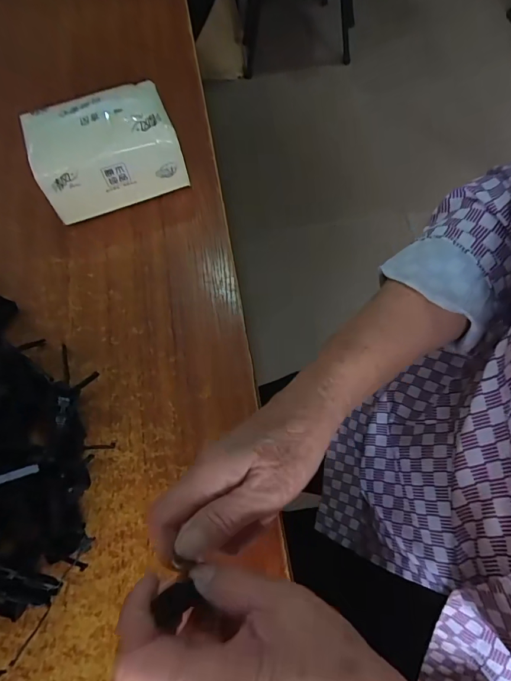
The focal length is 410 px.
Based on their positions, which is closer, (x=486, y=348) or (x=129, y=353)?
(x=486, y=348)

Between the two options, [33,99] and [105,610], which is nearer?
[105,610]

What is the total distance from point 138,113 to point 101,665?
430 millimetres

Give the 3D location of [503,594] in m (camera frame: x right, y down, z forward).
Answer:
(0.143, 0.146, 0.235)

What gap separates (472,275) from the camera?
0.28 m

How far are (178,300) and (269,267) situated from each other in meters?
0.93

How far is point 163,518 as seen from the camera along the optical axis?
0.23 m

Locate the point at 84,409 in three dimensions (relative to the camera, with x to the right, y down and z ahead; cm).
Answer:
(-14.2, 5.7, 34.0)

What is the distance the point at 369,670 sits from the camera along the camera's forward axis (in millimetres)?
178

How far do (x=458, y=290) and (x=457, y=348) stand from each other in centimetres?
6.4

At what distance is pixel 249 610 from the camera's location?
19.7cm

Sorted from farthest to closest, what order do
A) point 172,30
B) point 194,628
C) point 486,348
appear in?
1. point 172,30
2. point 486,348
3. point 194,628

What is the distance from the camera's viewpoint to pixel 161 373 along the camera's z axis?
0.35 metres

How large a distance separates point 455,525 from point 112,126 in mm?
421

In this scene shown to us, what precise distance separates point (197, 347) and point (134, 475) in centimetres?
11.5

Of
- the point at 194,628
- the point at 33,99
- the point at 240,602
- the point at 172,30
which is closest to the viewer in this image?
the point at 240,602

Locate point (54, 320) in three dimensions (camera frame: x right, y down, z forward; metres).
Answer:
(-0.183, -0.018, 0.374)

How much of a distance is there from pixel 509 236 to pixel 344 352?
0.14 m

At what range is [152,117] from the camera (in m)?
0.37

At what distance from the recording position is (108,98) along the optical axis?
1.230 feet

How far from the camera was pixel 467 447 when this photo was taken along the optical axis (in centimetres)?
27.0

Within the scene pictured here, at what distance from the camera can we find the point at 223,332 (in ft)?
1.18

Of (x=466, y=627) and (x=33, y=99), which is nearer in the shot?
(x=466, y=627)
